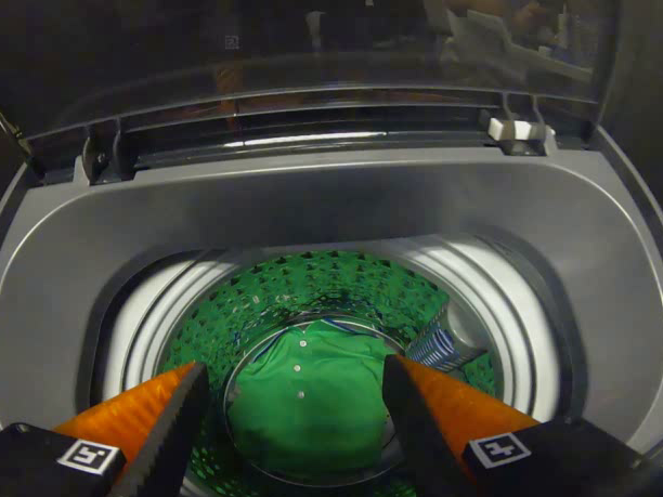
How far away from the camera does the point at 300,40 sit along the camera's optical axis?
162 millimetres

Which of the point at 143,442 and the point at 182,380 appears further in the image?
the point at 182,380

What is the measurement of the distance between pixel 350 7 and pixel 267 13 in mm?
44

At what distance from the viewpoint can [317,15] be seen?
0.487 feet

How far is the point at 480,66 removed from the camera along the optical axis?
7.04 inches

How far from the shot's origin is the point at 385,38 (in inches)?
6.48

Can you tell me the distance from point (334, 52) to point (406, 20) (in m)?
0.048

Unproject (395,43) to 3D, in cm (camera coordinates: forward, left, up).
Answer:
(16.8, -4.0, 13.1)

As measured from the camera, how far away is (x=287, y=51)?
0.550 ft

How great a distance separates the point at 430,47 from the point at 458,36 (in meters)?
0.020

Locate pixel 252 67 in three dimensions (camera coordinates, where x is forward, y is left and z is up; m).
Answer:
(0.174, 0.042, 0.118)

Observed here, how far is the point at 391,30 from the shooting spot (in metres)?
0.160

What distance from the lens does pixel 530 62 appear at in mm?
171

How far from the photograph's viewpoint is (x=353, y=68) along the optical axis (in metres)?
0.182

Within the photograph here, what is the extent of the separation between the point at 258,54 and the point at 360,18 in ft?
0.202

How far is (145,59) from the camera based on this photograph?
15.4cm

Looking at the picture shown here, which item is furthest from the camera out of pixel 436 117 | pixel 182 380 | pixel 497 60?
pixel 436 117

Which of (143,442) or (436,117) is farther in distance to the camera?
(436,117)

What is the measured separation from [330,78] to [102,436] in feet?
0.734

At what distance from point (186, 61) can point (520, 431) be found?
241mm

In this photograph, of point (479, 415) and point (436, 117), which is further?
point (436, 117)

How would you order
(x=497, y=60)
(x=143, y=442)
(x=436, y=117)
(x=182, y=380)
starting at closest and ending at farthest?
(x=143, y=442), (x=182, y=380), (x=497, y=60), (x=436, y=117)

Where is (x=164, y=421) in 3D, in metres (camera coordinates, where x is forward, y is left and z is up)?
(0.094, 0.053, -0.067)
